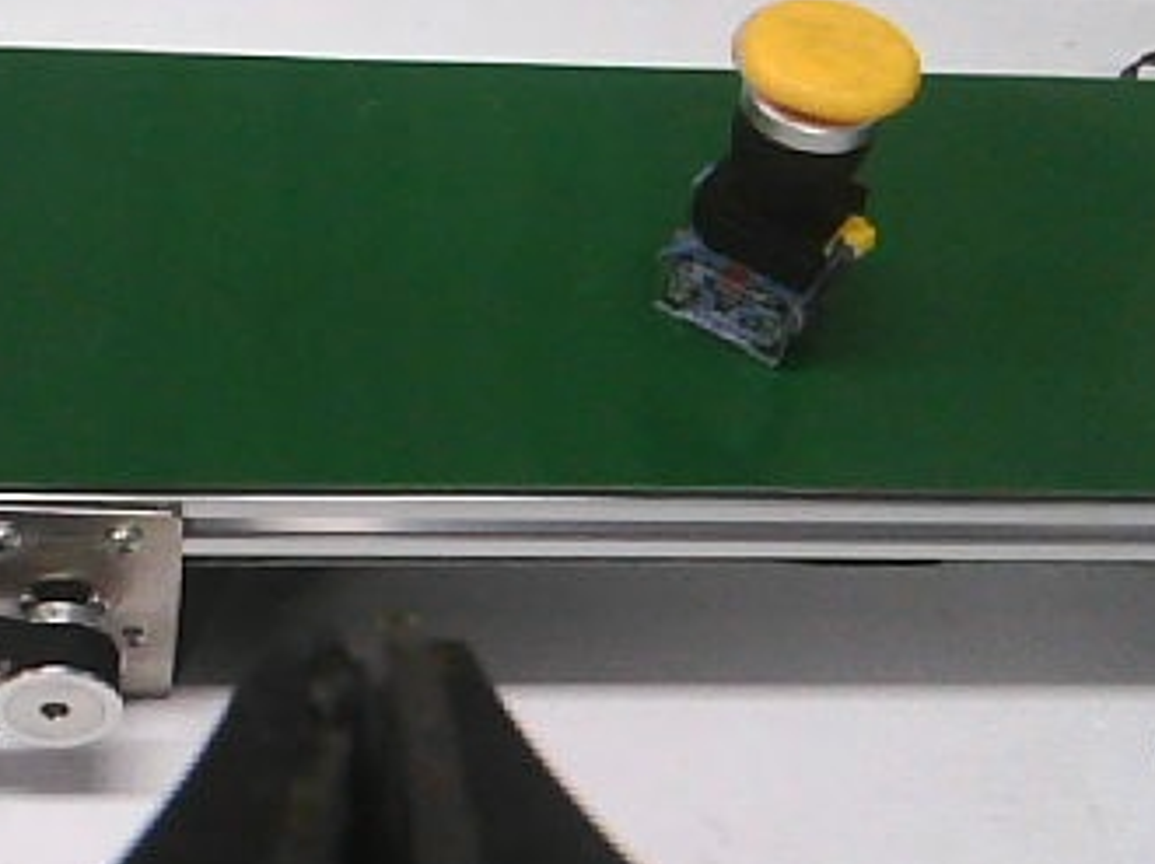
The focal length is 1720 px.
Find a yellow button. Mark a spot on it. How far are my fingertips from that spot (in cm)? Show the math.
Where the fingertips would meet: pixel (350, 859), depth ≈ 11.6 cm
Yellow button: pixel (824, 57), depth ≈ 36.3 cm
Ahead = object depth - fingertip depth = 36.3 - 11.6 = 24.7 cm
Right of the fingertips ≈ 9.9 cm
Down from the fingertips ≈ -9.9 cm
Total distance = sqrt(ahead^2 + right^2 + down^2) = sqrt(24.7^2 + 9.9^2 + (-9.9)^2) = 28.4 cm
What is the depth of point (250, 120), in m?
0.44
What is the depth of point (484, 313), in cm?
39.7
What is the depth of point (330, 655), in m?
0.11
